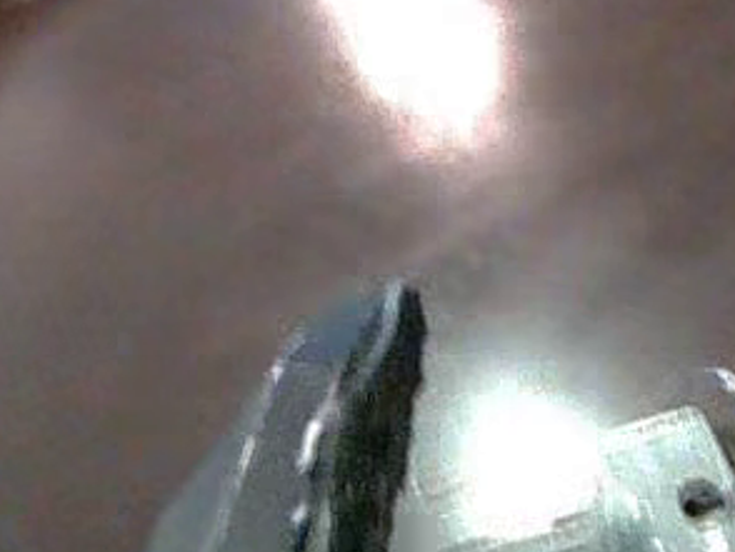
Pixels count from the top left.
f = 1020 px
Need depth of the key near (628, 535) from the camera. 13.2 cm.
Which is closer to the camera if you compare the spot at pixel (678, 510) and the spot at pixel (166, 276)? The spot at pixel (678, 510).
What's the camera's distance to the spot at pixel (363, 211)? 19.8 cm.
What's the depth to the spot at pixel (603, 66)? 19.4 cm.
camera-to-spot at pixel (583, 305) minus camera-to-spot at pixel (208, 468)? 7.6 cm.
need distance the spot at pixel (166, 276) to the key near (628, 535) 11.4 cm.
